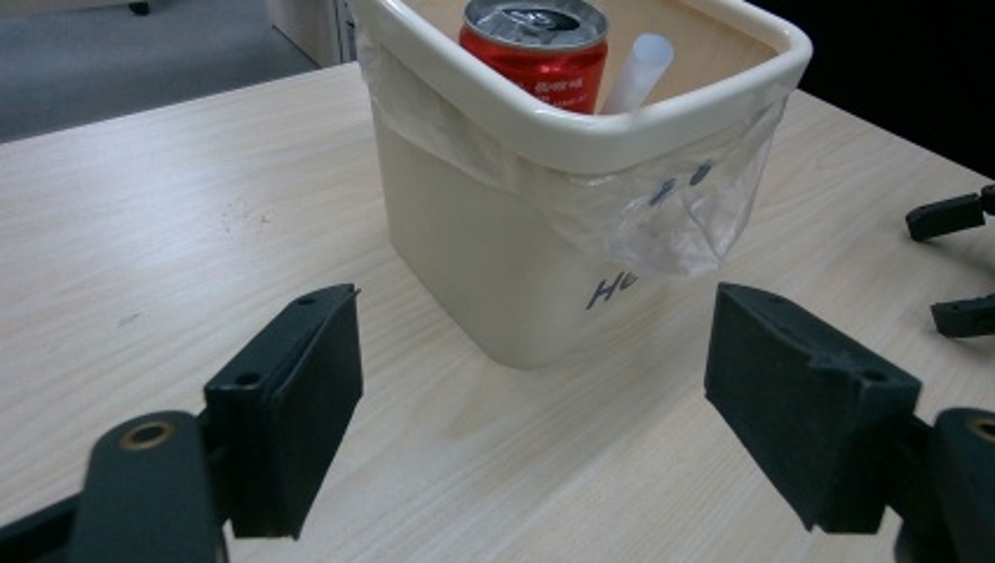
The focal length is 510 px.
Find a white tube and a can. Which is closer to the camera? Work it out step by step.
White tube: at (639, 62), depth ≈ 13.8 cm
Can: at (533, 48), depth ≈ 17.2 cm
Compare the depths: 13.8 < 17.2
Answer: white tube
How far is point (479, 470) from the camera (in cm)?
22.7
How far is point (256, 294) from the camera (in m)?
0.280
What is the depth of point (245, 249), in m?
0.302
